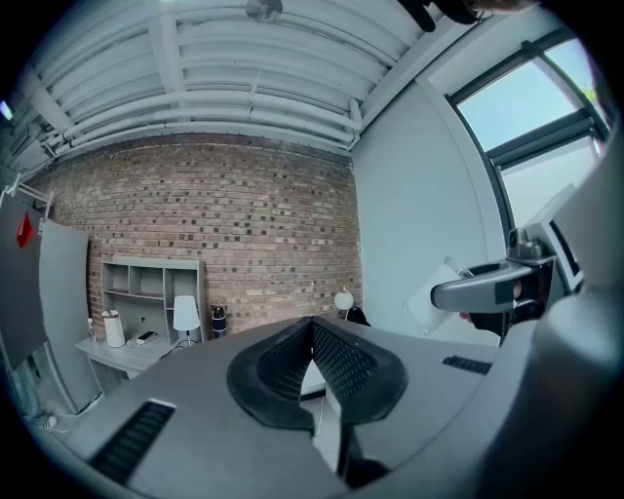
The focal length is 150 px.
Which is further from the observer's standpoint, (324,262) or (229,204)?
(324,262)

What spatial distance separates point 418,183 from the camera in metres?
0.858

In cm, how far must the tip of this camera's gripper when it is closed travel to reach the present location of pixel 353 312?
127.5

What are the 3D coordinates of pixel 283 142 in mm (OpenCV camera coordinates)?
(-260, -1030, 1227)

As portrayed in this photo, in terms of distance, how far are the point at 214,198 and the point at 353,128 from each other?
1.291m

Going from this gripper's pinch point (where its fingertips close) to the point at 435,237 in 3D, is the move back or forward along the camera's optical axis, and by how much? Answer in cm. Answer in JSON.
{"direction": "forward", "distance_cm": 66.2}

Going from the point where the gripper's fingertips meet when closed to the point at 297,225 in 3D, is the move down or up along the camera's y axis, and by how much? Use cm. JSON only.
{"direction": "up", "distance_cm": 24.6}

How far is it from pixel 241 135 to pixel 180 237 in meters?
1.032

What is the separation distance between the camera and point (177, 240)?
849mm

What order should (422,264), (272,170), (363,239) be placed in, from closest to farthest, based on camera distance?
(422,264) < (272,170) < (363,239)

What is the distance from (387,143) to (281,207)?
1115mm

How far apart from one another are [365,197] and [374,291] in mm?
910

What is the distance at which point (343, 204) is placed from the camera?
138.6 cm

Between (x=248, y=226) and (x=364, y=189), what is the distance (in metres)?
1.143

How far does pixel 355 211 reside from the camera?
1.429 meters

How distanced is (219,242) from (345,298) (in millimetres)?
978

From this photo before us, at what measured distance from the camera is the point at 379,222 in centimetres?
120.3

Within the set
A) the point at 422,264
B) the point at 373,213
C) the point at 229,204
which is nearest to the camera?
the point at 422,264

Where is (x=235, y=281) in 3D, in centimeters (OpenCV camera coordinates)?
(-53.9, 23.5, 98.1)

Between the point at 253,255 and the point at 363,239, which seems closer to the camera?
the point at 253,255

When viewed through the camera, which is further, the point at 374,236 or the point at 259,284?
the point at 374,236

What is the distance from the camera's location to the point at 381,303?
114.3 cm

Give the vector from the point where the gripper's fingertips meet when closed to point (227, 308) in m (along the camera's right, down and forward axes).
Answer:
(-0.604, 0.380, 0.828)

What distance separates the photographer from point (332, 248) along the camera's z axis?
129.4 cm

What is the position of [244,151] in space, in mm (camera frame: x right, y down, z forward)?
(-576, -855, 1084)

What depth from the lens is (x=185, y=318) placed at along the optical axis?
0.596m

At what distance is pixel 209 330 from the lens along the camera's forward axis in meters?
0.864
